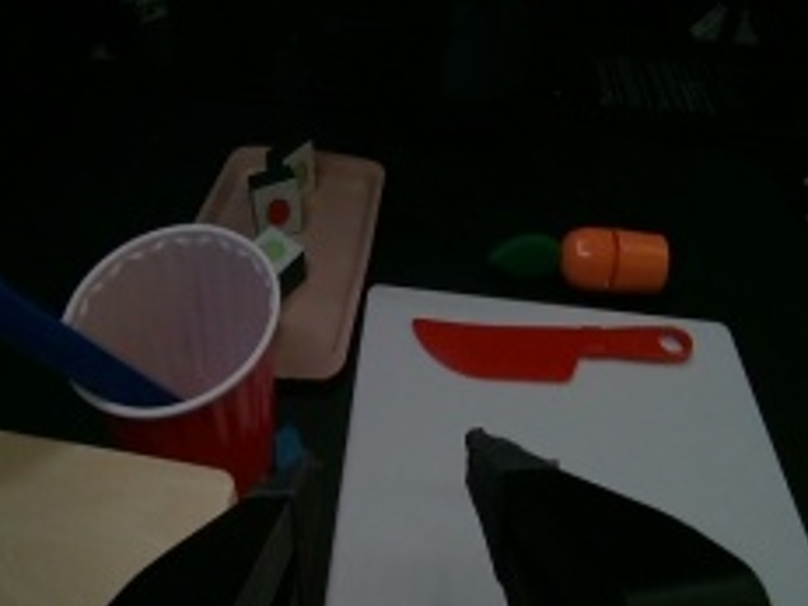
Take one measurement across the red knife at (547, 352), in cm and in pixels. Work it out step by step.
Real span ≈ 17.4 cm
Endpoints: (424, 349), (686, 357)
Apparent span = sqrt((686 - 424)^2 + (357 - 349)^2) = 262 px
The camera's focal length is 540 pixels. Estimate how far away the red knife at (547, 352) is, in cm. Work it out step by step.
Distance from the camera = focal length * real span / apparent span = 540 * 17.4 / 262 = 35.9 cm
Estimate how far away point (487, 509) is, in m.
0.13
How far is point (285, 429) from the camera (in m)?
0.33
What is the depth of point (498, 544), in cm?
12.6
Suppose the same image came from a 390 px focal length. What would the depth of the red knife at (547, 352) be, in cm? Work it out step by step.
Distance from the camera = focal length * real span / apparent span = 390 * 17.4 / 262 = 25.9 cm
